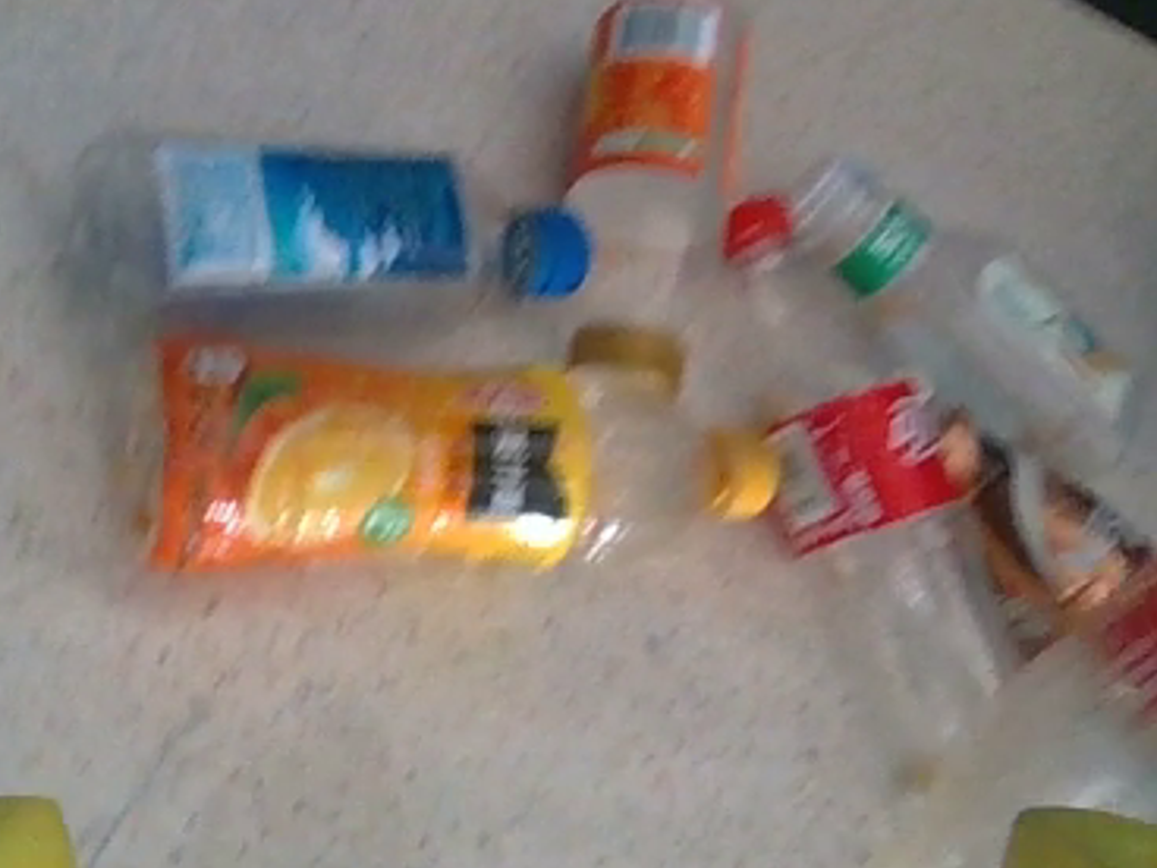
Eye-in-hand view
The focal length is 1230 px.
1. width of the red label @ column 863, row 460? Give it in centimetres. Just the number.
6
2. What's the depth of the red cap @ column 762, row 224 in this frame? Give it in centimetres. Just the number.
45
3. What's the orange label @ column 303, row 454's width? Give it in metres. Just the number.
0.05
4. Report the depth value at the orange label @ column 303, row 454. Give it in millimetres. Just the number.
320
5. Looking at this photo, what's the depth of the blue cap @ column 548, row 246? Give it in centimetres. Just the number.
40
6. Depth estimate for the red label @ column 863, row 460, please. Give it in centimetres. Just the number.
41
